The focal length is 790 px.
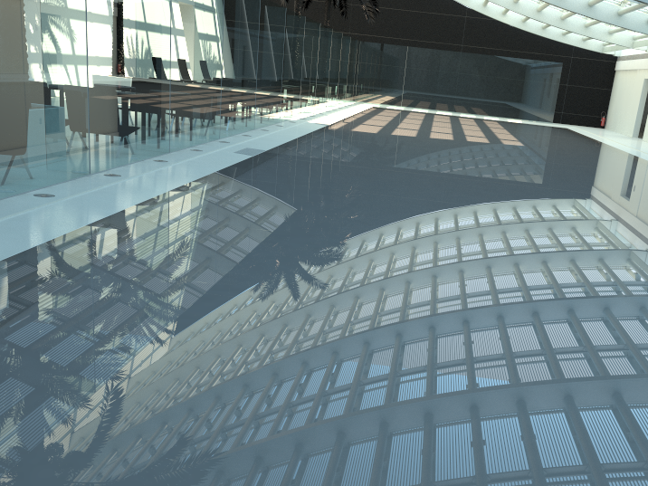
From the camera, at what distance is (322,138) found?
58.7 ft

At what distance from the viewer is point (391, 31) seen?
38.8m

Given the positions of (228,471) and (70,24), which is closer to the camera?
(228,471)

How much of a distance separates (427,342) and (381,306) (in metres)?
0.75

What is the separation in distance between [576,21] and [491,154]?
15568 mm

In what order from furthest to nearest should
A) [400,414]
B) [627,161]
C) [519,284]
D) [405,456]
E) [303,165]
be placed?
1. [627,161]
2. [303,165]
3. [519,284]
4. [400,414]
5. [405,456]

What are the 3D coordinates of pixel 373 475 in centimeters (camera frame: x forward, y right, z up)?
(305, 19, -92)

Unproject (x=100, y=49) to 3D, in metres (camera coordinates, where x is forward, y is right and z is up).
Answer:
(9.64, -2.53, 2.16)

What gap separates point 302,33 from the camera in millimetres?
22643

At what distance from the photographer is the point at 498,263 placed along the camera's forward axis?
23.3 ft

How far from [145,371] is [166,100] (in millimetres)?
8629

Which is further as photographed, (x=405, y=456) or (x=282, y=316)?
(x=282, y=316)

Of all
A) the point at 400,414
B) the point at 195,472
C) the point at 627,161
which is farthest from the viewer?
the point at 627,161

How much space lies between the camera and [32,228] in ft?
22.2

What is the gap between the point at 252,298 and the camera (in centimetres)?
536

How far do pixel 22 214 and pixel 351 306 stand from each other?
343cm

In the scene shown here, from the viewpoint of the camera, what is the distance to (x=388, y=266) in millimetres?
6608

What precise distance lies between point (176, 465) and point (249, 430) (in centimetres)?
44

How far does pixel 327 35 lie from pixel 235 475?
25.4 meters

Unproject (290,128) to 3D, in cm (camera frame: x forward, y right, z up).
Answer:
(1961, -77, 269)

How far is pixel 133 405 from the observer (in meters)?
3.54

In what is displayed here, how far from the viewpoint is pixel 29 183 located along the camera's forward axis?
8.16 m

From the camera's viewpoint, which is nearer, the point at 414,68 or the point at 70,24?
the point at 70,24
